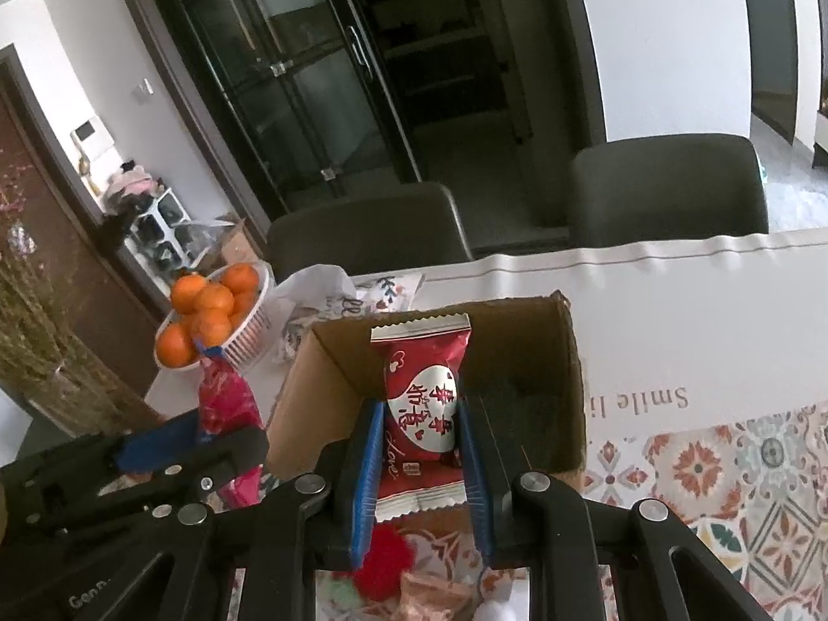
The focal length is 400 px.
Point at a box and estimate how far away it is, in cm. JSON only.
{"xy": [521, 339], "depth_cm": 32.5}
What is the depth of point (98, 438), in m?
0.136
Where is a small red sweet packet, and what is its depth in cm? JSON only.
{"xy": [421, 475], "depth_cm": 11.6}
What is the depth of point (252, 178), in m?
1.647
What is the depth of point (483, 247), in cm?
170.5
